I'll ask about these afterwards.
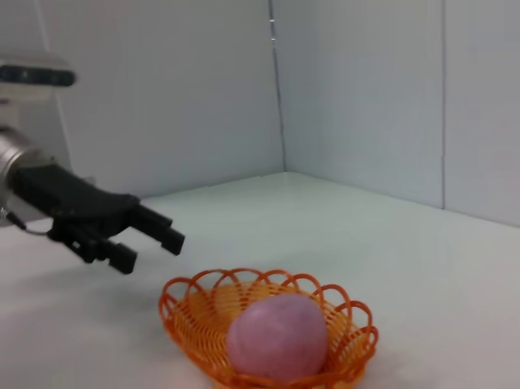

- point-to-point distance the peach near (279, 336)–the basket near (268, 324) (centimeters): 1.0
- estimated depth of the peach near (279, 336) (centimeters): 28.6
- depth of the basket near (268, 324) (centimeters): 29.2
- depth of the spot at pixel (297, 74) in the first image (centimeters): 89.4
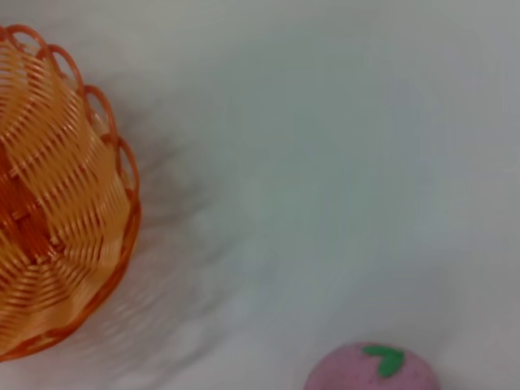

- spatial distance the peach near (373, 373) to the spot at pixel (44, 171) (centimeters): 18.1
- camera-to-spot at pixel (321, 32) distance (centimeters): 28.5
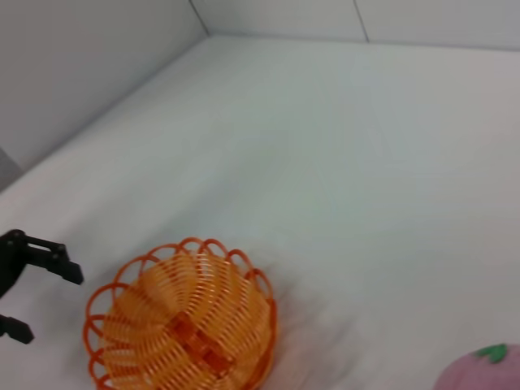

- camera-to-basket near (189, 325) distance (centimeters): 36.6
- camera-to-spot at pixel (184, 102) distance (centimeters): 70.5
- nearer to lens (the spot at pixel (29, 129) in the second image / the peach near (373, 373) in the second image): peach near (373, 373) in the second image
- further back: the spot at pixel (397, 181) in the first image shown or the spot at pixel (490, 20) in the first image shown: spot at pixel (397, 181) in the first image shown
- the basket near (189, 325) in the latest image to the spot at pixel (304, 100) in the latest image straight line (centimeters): 29.4
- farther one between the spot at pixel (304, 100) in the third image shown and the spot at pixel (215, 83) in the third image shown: spot at pixel (215, 83) in the third image shown
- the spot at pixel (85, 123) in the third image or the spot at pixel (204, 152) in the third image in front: spot at pixel (204, 152) in the third image
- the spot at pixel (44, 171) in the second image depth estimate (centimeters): 24.6
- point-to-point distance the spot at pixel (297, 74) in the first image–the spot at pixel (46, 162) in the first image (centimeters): 55.3
